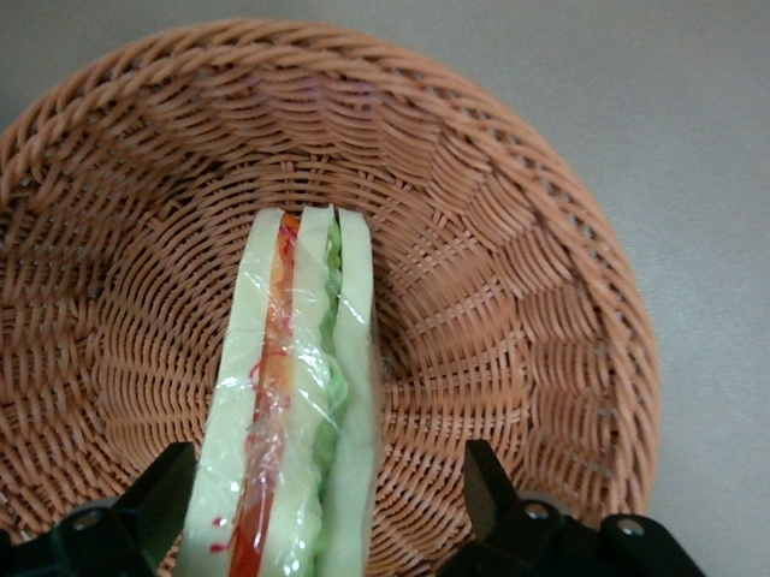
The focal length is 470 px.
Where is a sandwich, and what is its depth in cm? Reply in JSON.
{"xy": [282, 501], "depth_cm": 12.0}
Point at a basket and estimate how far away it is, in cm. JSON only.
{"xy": [140, 168], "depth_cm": 19.9}
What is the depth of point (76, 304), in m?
0.226
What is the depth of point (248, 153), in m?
0.204
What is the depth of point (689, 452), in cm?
21.4
